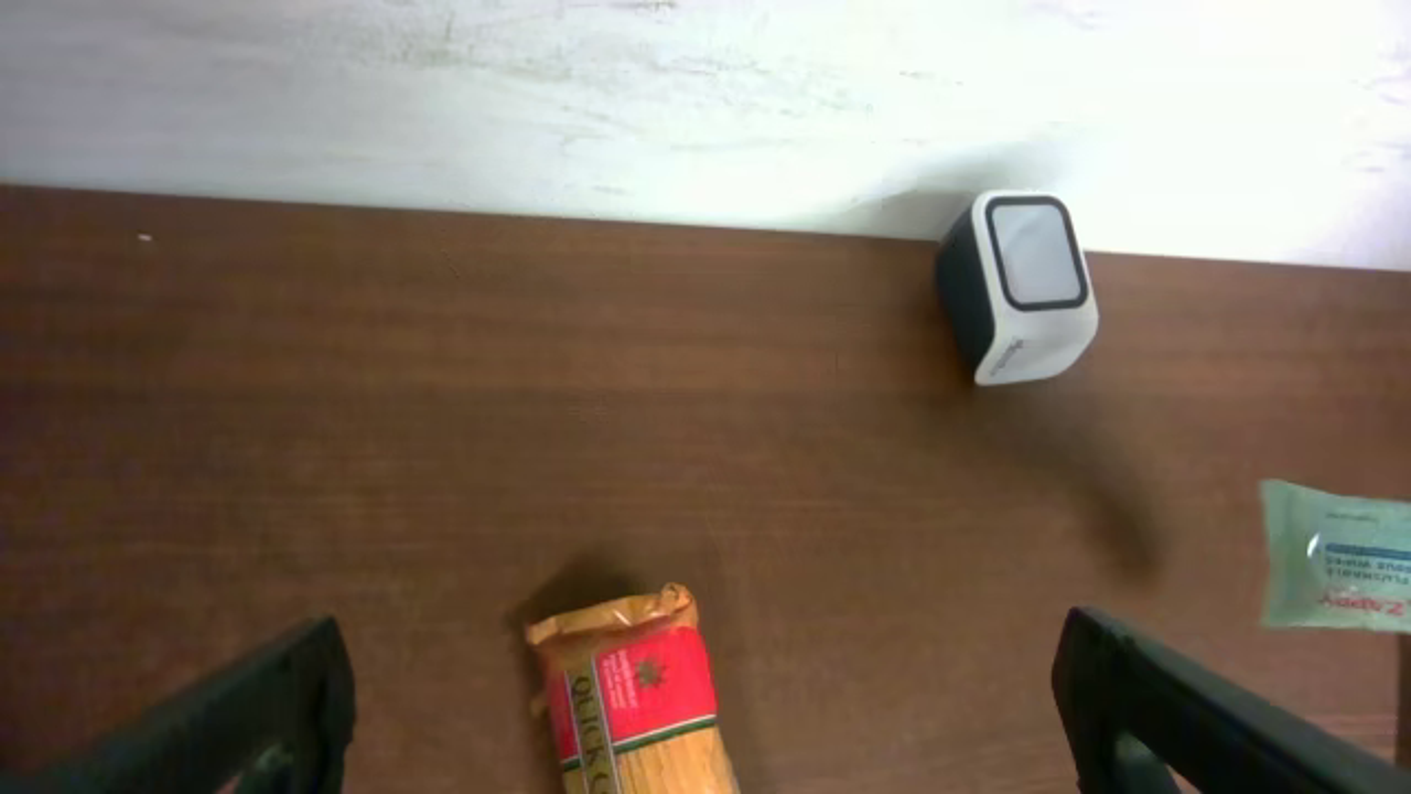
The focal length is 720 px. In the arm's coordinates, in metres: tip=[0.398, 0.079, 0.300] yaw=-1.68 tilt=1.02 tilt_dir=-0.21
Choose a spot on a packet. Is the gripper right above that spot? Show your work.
Packet: pixel (629, 693)
Where the gripper would land: (593, 791)
Error right in the image ≈ 0.012 m
Error up in the image ≈ 0.040 m
Image right, in the arm's axes = (cos(yaw), sin(yaw)) = (cos(-1.68), sin(-1.68)) = (-0.109, -0.994)
Image up, in the arm's axes = (-sin(yaw), cos(yaw)) = (0.994, -0.109)
Move = error right * image right + error up * image up = 0.012 * (-0.109, -0.994) + 0.040 * (0.994, -0.109) = (0.038, -0.016) m
Target = tip + move = (0.398, 0.079) + (0.038, -0.016) = (0.436, 0.063) m
Distance to move = sqrt(0.038^2 + (-0.016)^2) = 0.041 m
Lined up (within 0.02 m)? 0.041 >= 0.02, so no
